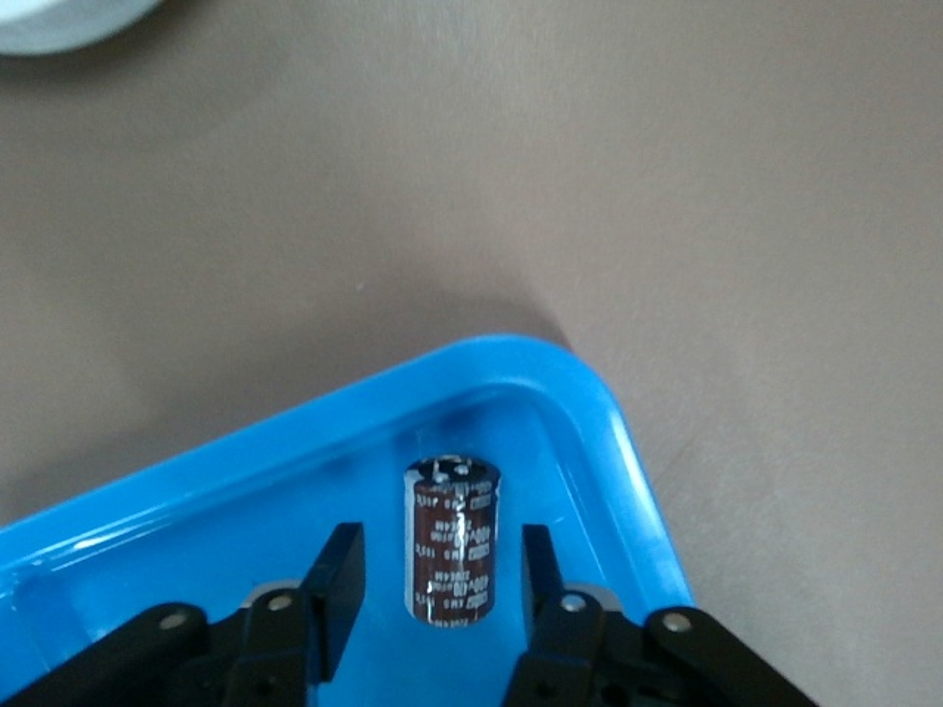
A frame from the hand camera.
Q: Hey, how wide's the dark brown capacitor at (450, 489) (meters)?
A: 0.028 meters
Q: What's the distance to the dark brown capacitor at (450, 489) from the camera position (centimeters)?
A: 16.7 centimeters
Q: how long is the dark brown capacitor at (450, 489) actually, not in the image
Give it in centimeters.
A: 5.2 centimeters
